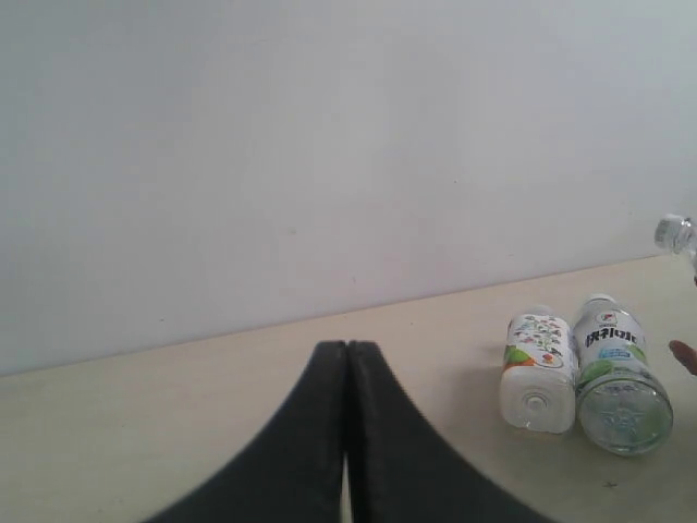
Q: Looking at this photo, what's the depth of the point at (261, 179)? Round it.
A: The depth is 0.66 m.
Q: Now determine: the point at (401, 276) or the point at (89, 367), which is farther from the camera?
A: Looks like the point at (401, 276).
Q: What's the camera's distance to the point at (610, 98)? Round it.
A: Around 0.76 m.
Q: Give me the range from the camera to the point at (506, 149). Round it.
A: Somewhere near 0.75 m.
Q: I'm wondering how far the point at (89, 367) is from the point at (261, 179). Round it.
A: I get 0.31 m.
